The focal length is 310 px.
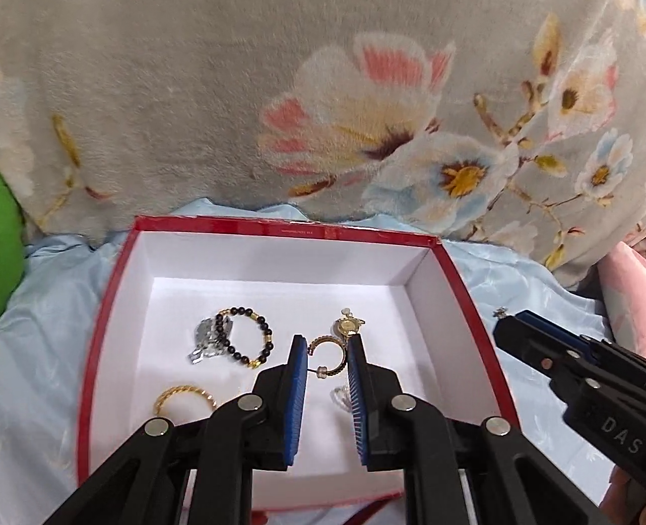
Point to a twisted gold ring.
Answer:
(184, 397)

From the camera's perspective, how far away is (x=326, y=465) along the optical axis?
0.754 feet

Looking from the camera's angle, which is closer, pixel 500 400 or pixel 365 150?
pixel 500 400

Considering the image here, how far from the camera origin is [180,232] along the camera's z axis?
281mm

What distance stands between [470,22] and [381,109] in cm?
13.3

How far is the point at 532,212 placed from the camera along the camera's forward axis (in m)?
0.438

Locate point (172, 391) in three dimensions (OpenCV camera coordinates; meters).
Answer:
(-0.136, 0.117, 0.239)

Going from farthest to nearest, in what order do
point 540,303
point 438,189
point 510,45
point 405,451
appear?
point 540,303 → point 438,189 → point 510,45 → point 405,451

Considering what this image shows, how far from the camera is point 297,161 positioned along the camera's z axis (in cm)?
32.3

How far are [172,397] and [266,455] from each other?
0.223 meters

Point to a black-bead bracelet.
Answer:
[248,336]

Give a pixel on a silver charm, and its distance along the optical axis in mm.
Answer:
(206, 341), 276 mm

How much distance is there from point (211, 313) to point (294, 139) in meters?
0.200

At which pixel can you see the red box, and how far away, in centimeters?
(100, 319), 18.4 centimeters

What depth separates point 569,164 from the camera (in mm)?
353

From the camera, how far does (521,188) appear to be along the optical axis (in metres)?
0.398

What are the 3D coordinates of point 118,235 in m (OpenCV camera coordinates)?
(-0.264, -0.035, 0.337)

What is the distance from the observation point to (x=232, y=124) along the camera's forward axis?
0.274 metres

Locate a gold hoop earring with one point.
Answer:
(325, 355)

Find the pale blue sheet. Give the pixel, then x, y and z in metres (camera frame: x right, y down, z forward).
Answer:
(528,299), at (0.337, 0.060, 0.427)

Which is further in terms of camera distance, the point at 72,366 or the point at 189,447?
the point at 72,366

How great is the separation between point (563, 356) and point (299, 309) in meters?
0.271

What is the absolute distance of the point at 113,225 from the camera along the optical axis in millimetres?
331
